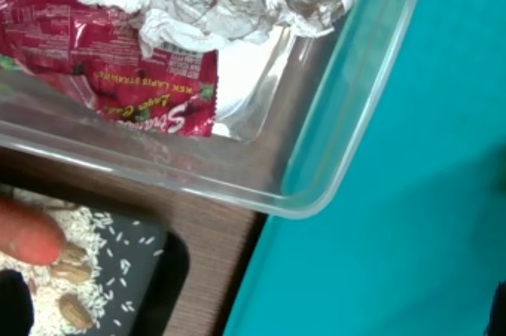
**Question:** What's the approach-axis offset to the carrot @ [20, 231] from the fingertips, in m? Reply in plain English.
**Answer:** Approx. 0.145 metres.

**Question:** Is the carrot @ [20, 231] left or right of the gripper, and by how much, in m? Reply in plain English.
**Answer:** Estimate: 0.135 metres to the left.

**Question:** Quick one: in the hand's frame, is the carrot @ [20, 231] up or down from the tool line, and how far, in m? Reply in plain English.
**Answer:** It's 0.099 metres down in the gripper's frame.

